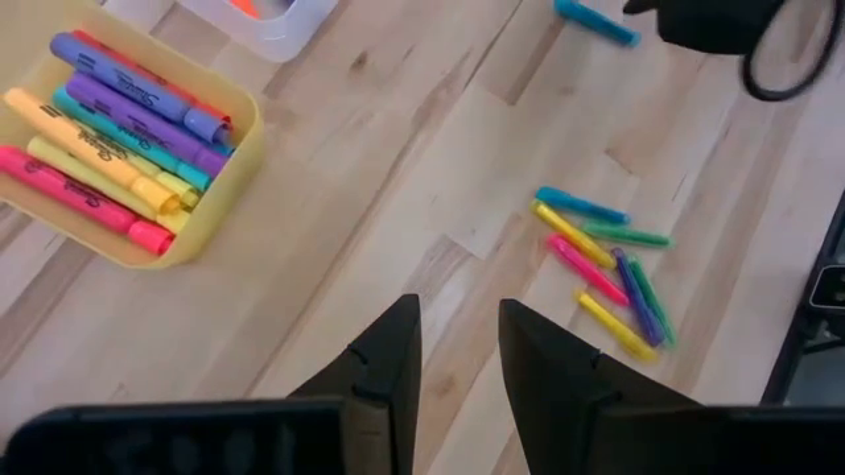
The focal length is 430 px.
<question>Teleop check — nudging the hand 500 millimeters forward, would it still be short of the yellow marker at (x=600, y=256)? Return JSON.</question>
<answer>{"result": false}</answer>
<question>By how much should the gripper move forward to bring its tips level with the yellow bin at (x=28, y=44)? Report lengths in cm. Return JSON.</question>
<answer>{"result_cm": 22.1}</answer>
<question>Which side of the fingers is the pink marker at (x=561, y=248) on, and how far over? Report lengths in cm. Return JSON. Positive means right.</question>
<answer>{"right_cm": 10.0}</answer>
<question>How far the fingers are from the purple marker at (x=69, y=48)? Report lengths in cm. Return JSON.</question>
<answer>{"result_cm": 33.0}</answer>
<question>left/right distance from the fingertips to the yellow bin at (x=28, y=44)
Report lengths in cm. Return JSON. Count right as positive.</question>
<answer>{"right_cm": -28.2}</answer>
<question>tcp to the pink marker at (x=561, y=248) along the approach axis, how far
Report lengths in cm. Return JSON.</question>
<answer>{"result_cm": 23.1}</answer>
